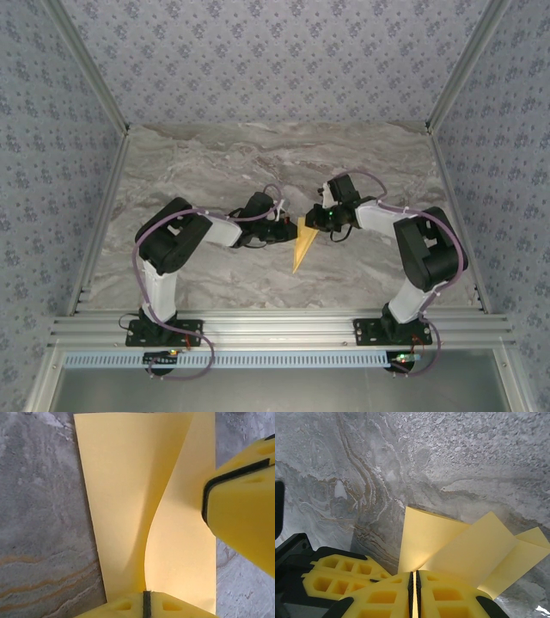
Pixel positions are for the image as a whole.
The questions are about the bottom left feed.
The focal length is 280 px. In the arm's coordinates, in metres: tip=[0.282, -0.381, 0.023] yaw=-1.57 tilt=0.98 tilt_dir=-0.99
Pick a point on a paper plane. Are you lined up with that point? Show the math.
Paper plane: pixel (124, 489)
Where the gripper would land, going straight down: (126, 603)
Gap right in the image ~ -0.003 m
Gap up in the image ~ 0.040 m
Image right, in the arm's axes = (cos(yaw), sin(yaw)) = (cos(-1.57), sin(-1.57)) = (0.001, -1.000)
Image up, in the arm's axes = (-sin(yaw), cos(yaw)) = (1.000, 0.001)
Move = gap right * image right + gap up * image up = -0.003 * (0.001, -1.000) + 0.040 * (1.000, 0.001) = (0.040, 0.003) m
Goal = tip + move = (0.282, -0.381) + (0.040, 0.003) = (0.322, -0.378) m
Distance to move = sqrt(0.040**2 + 0.003**2) = 0.040 m
Lined up (within 0.02 m)? 0.040 >= 0.02, so no
